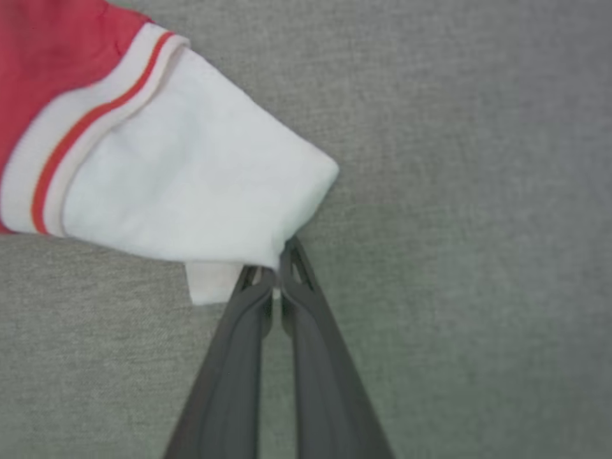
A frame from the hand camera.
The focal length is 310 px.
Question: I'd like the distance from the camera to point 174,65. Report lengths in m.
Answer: 0.099 m.

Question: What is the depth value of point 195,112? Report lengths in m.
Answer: 0.097 m.

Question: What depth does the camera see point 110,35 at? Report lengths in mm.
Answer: 95 mm.

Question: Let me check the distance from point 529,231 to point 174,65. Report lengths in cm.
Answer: 13.0 cm.

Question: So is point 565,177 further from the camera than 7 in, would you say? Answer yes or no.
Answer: No.

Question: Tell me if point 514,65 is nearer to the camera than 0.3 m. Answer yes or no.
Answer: Yes.

